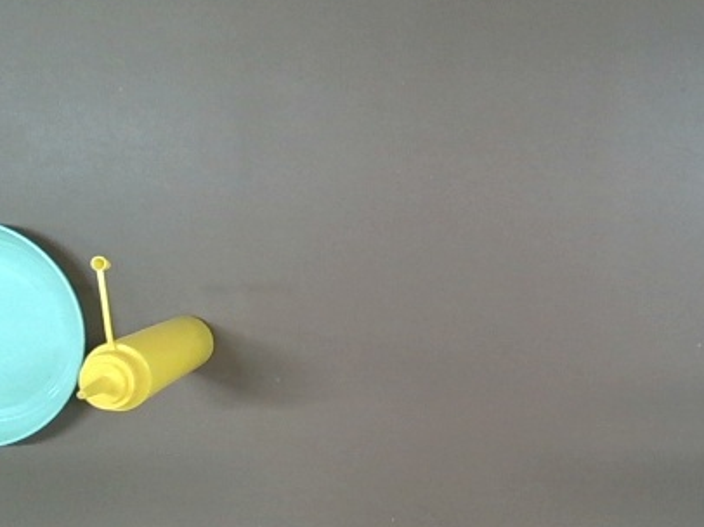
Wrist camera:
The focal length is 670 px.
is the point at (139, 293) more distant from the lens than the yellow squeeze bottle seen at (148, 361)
Yes

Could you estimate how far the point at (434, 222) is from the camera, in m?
Maybe 0.575 m.

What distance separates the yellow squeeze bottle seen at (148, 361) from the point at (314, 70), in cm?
27.5 cm or so.

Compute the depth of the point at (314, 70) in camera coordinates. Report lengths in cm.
Depth: 58.2 cm.

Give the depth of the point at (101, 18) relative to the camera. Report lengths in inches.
23.7 in or so.

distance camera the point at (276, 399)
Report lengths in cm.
Roughly 59.8 cm from the viewpoint.

